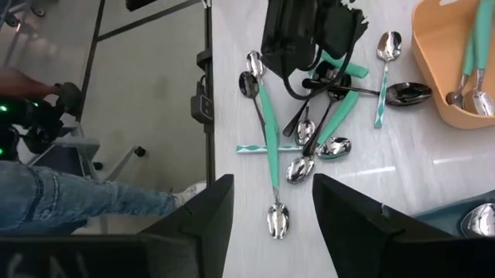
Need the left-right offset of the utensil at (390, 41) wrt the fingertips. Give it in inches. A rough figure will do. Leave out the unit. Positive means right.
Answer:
+9
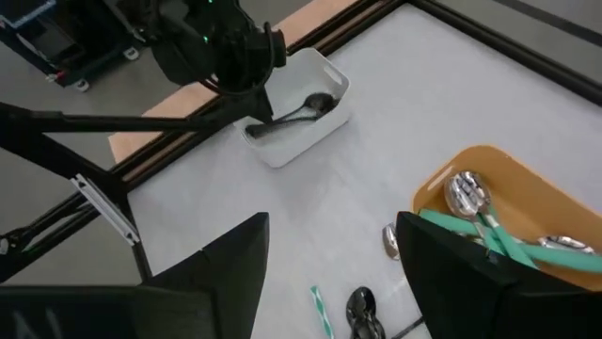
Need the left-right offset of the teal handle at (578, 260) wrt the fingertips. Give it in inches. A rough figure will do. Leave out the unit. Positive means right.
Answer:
+12
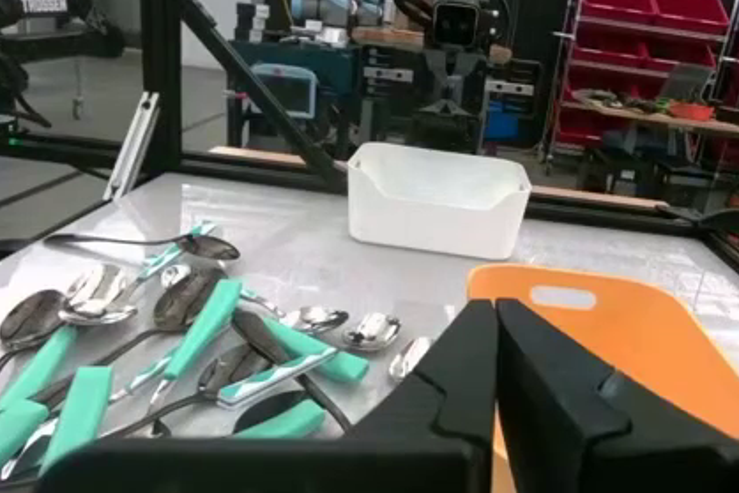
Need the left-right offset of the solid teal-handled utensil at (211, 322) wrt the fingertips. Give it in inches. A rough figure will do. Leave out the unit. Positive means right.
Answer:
-6
